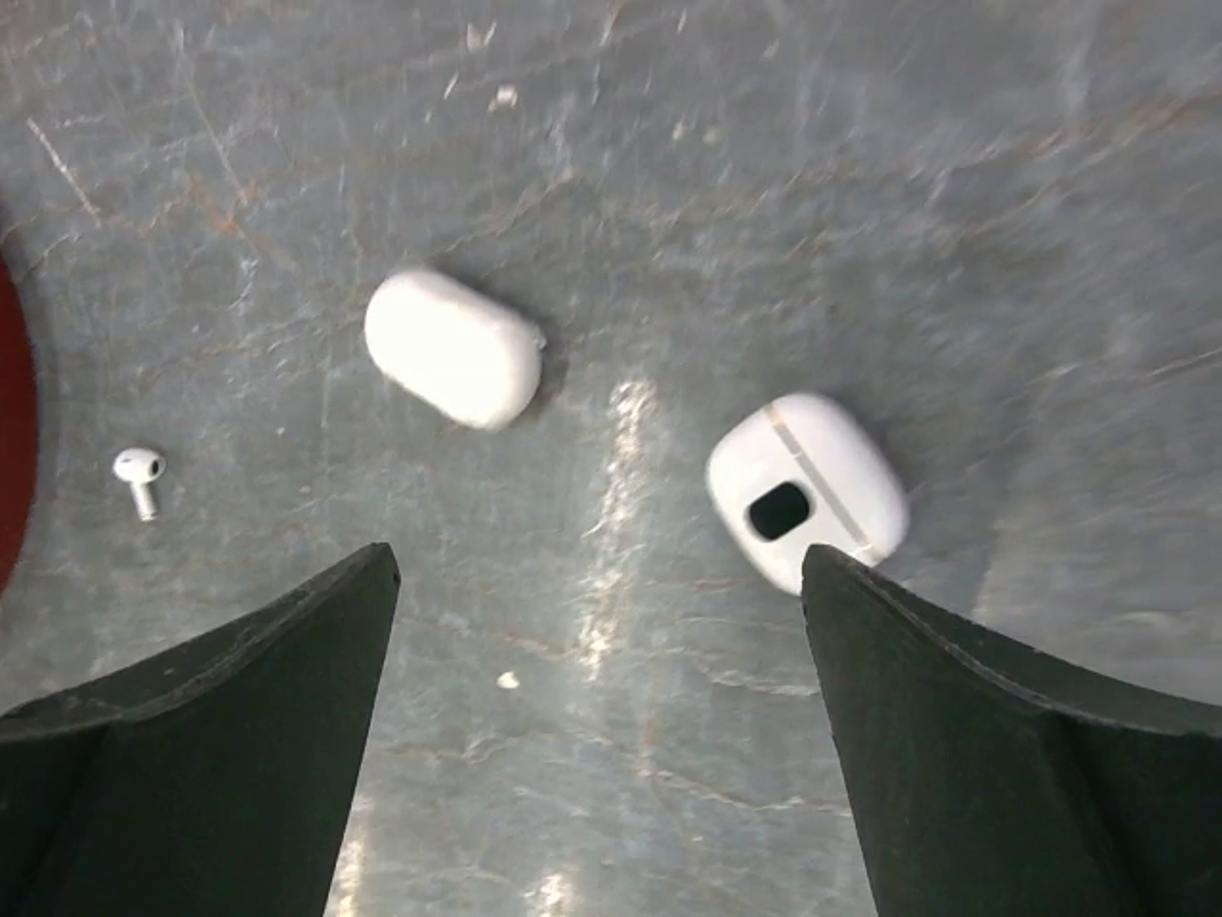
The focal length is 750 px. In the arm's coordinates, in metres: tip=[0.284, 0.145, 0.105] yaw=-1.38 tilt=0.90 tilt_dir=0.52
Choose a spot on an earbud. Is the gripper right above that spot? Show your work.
Earbud: pixel (138, 467)
Going straight down, the gripper lands at: (713, 517)
Gap right in the picture ≈ -0.251 m
Gap up in the picture ≈ 0.014 m
Picture right, in the arm's axes = (cos(yaw), sin(yaw)) = (cos(-1.38), sin(-1.38)) = (0.190, -0.982)
Picture up, in the arm's axes = (-sin(yaw), cos(yaw)) = (0.982, 0.190)
Move = gap right * picture right + gap up * picture up = -0.251 * (0.190, -0.982) + 0.014 * (0.982, 0.190) = (-0.034, 0.249) m
New position = tip + move = (0.284, 0.145) + (-0.034, 0.249) = (0.250, 0.394) m
Distance to move = sqrt((-0.034)^2 + 0.249^2) = 0.251 m
Lined up (within 0.02 m)? 0.251 >= 0.02, so no
